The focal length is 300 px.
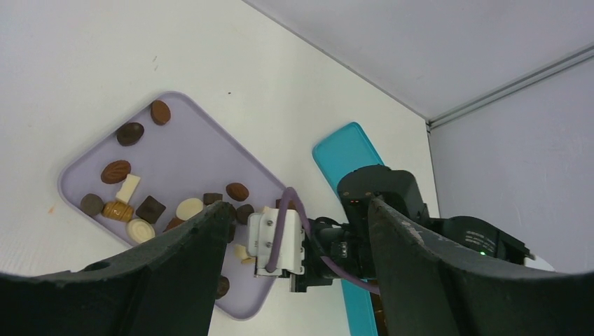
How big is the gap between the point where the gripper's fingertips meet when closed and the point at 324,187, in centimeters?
45.5

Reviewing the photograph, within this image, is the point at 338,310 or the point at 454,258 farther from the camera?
the point at 338,310

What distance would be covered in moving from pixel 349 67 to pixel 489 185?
20.05 inches

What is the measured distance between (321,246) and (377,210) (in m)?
0.21

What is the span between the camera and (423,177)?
0.85 m

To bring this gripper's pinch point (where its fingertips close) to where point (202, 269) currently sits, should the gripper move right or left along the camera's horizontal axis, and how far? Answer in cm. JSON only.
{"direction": "left", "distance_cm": 3.3}

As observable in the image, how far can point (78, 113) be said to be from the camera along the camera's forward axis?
0.38 meters

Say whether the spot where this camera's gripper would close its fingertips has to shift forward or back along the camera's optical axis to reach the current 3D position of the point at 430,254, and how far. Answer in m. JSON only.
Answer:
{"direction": "back", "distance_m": 0.068}

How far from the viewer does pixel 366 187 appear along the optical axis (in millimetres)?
266

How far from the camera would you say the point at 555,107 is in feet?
2.50

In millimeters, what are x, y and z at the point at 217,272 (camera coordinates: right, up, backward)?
(-36, -44, -128)

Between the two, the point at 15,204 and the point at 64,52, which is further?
the point at 64,52

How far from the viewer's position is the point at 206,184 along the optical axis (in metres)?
0.45

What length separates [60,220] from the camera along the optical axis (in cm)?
33.2

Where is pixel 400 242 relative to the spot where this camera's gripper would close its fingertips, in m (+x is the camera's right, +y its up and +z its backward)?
(0.035, -0.006, 0.049)

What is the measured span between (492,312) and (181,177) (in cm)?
42.7

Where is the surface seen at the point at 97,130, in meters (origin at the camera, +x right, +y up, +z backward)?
(-0.261, 0.049, -0.384)

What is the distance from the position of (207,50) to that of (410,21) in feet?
1.53

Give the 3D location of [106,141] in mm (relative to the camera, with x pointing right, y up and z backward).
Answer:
(-249, 36, -384)

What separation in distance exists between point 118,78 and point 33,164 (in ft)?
0.52

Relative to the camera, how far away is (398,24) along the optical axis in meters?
0.70

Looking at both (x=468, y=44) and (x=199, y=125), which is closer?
(x=199, y=125)

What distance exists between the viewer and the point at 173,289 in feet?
0.27

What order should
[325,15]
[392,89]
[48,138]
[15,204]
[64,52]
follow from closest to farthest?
[15,204]
[48,138]
[64,52]
[325,15]
[392,89]

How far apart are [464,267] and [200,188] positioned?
415 millimetres

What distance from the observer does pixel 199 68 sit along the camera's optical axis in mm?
512

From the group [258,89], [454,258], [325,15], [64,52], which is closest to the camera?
[454,258]
